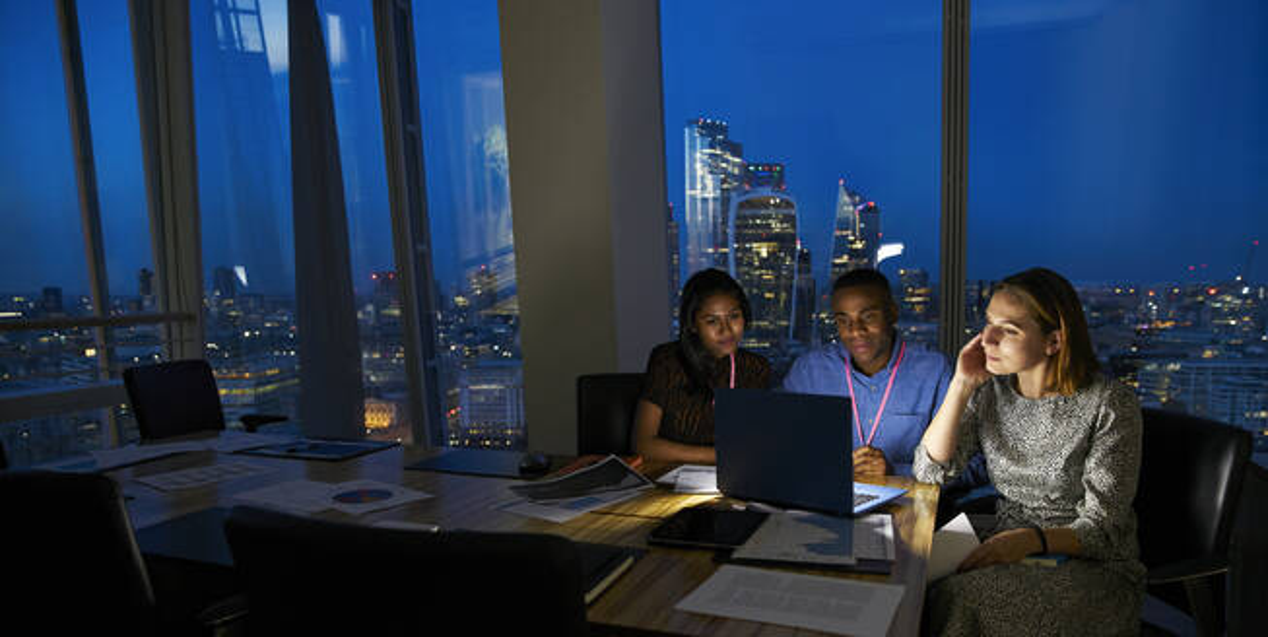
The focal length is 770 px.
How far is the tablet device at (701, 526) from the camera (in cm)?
158.1
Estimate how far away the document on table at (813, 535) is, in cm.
150.2
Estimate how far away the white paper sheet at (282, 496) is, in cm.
195.3
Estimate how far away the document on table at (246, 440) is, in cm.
269.2
